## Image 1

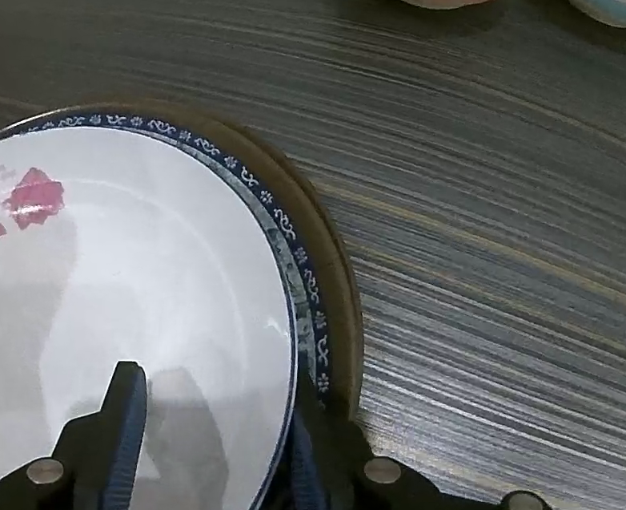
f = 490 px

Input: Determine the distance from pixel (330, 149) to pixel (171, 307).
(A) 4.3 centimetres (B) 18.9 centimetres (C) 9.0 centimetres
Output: (C)
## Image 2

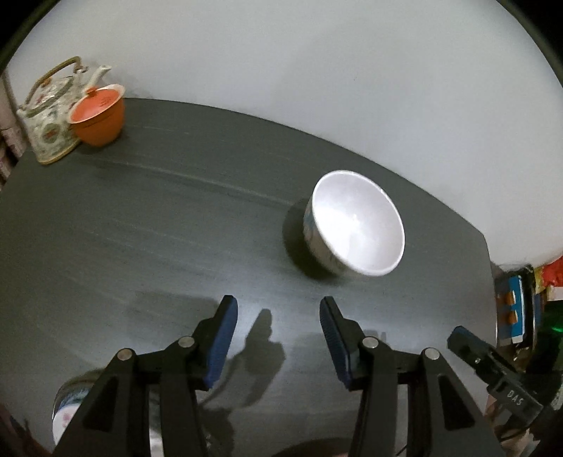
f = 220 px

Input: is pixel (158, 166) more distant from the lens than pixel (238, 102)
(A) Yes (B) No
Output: (B)
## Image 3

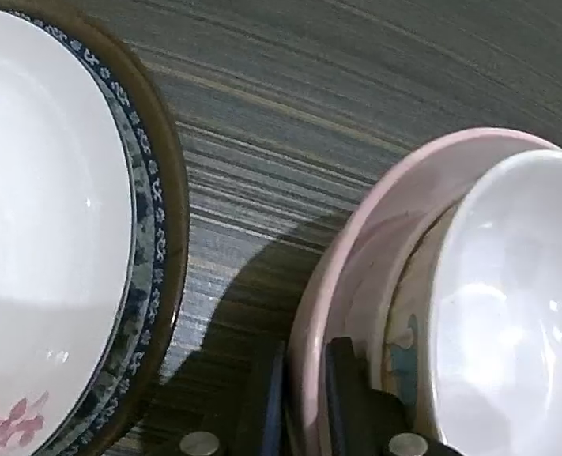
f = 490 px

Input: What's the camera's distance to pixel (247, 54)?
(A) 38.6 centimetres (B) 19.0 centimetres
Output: (B)
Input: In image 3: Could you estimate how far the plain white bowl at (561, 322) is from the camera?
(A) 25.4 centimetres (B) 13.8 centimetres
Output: (B)
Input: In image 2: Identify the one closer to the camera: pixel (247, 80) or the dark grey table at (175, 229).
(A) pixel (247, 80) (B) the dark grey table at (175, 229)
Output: (B)
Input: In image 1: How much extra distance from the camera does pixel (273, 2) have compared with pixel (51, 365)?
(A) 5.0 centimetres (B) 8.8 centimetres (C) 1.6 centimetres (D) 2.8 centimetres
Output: (B)
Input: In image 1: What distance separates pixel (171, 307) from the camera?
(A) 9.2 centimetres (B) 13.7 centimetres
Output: (B)
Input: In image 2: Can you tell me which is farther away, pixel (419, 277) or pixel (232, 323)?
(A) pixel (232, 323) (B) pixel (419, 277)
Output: (B)
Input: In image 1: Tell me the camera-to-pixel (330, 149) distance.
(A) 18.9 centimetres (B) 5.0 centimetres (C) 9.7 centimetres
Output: (A)
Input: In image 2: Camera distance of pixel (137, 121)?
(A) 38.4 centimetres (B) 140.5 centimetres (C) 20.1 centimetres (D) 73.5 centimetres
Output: (C)
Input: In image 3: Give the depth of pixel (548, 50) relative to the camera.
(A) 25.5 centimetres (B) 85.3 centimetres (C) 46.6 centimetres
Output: (A)
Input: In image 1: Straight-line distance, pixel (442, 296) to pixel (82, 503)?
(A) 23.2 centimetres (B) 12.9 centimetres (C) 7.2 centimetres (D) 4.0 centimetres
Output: (B)
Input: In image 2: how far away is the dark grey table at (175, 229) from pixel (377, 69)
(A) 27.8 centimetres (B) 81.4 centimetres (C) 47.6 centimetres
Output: (A)
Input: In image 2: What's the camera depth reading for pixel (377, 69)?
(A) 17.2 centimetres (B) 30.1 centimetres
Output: (A)
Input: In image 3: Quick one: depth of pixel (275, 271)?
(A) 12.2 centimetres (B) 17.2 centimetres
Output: (B)
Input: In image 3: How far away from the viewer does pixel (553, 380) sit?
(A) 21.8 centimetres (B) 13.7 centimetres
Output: (B)
